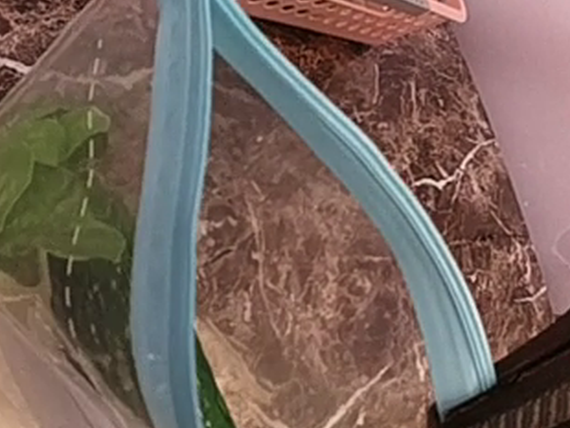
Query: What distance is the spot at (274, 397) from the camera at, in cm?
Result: 32.9 centimeters
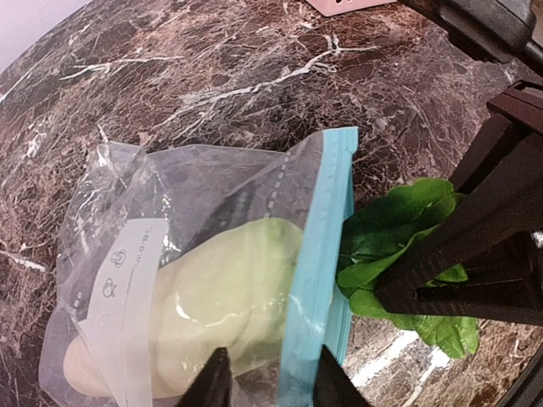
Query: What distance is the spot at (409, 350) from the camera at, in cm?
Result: 16.5 centimeters
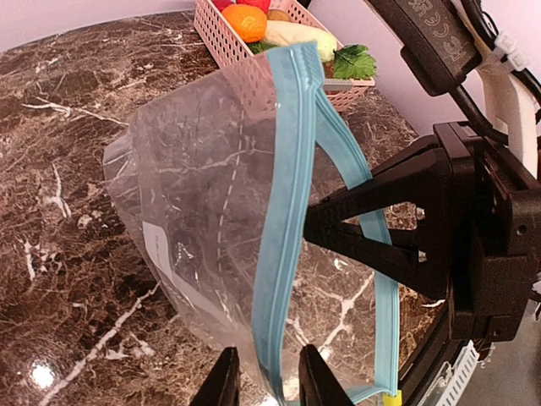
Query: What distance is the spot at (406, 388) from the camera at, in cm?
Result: 27.1 centimeters
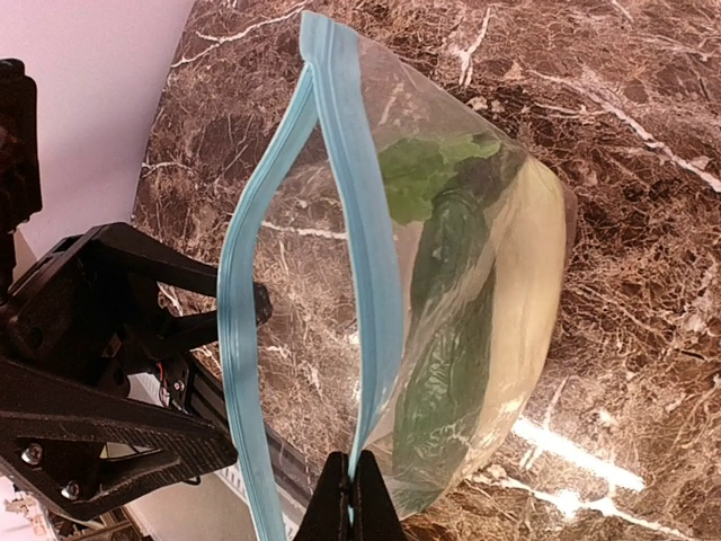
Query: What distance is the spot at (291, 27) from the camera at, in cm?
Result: 34.5 centimeters
